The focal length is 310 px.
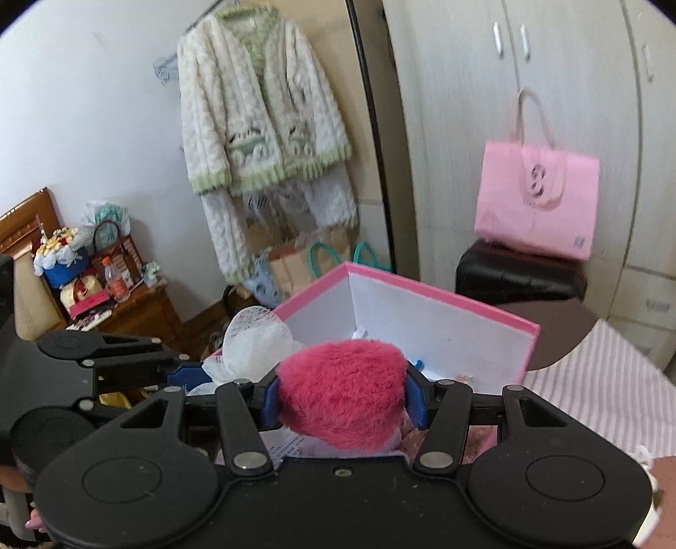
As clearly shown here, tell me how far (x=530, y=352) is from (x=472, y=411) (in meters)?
0.146

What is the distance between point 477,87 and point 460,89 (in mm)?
49

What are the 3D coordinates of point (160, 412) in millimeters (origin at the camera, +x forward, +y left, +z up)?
(75, 52, -33)

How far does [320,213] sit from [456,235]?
54.5 centimetres

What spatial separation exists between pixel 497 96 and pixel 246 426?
902 mm

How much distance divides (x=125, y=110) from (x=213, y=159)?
0.730 metres

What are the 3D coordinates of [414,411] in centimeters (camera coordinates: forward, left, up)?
(10.4, -2.6, -4.0)

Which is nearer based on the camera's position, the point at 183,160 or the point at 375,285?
the point at 375,285

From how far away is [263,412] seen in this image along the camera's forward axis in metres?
0.094

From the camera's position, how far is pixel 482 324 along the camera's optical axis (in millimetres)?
242

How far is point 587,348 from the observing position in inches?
12.20

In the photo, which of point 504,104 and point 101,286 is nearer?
point 504,104

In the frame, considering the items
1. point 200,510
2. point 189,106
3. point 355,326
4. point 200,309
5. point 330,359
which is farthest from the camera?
point 200,309

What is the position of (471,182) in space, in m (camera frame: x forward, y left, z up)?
(0.816, -0.377, 0.334)

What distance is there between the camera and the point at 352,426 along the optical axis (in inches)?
4.14

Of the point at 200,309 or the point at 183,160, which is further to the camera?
the point at 200,309

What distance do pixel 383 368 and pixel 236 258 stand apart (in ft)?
3.210

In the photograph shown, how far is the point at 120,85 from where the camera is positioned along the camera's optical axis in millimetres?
864

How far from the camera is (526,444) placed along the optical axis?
2.18 inches

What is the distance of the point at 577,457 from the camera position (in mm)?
47

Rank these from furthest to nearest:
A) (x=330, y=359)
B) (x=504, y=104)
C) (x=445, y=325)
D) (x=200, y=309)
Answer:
(x=200, y=309), (x=504, y=104), (x=445, y=325), (x=330, y=359)

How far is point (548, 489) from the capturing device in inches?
1.62

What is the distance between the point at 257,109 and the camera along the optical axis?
80.3cm
